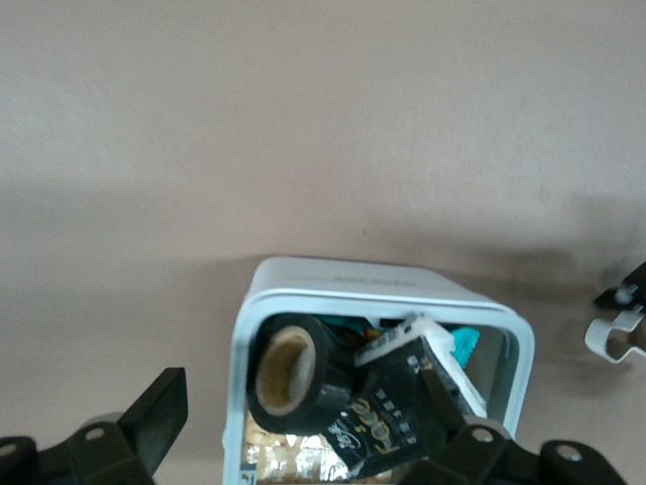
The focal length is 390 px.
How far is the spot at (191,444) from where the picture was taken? About 313mm from the camera.
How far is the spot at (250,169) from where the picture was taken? About 282mm from the camera.
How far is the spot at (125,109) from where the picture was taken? About 266mm from the camera.
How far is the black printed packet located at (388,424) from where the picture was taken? About 181mm from the camera.
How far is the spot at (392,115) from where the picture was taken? About 287mm from the camera.
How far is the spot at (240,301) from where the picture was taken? About 298mm from the camera.
